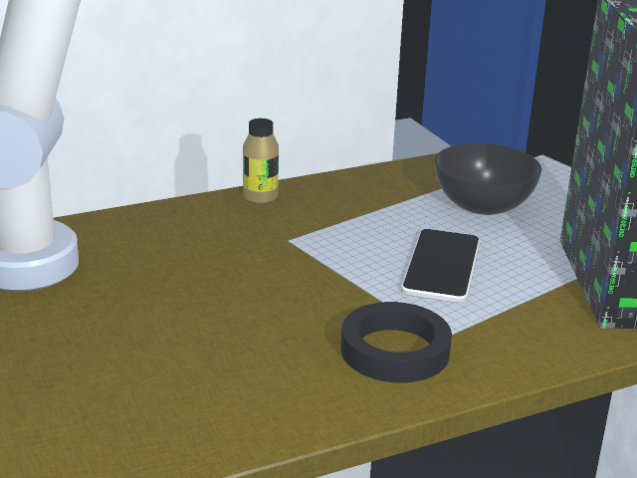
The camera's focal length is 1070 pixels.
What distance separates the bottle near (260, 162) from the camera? 1.32m
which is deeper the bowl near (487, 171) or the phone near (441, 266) The bowl
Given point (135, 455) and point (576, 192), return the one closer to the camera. Point (135, 455)
